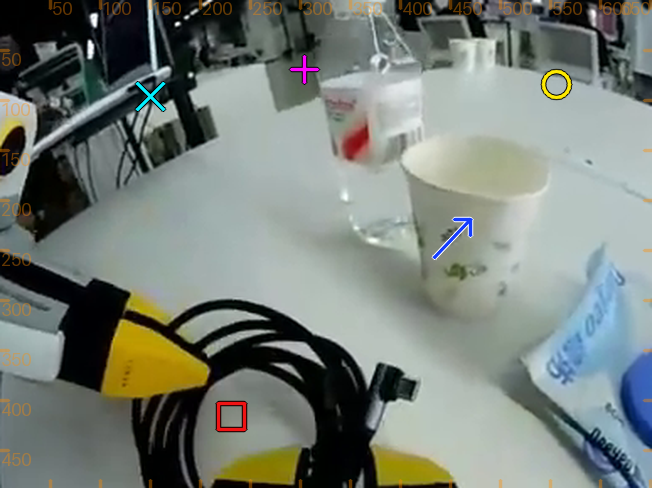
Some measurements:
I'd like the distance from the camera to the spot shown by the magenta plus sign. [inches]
181.7 inches
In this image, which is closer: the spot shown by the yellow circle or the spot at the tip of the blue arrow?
The spot at the tip of the blue arrow
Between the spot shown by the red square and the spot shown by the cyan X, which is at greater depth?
The spot shown by the cyan X
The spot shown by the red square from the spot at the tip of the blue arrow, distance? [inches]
5.7 inches
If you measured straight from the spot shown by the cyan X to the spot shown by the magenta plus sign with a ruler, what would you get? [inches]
187.3 inches
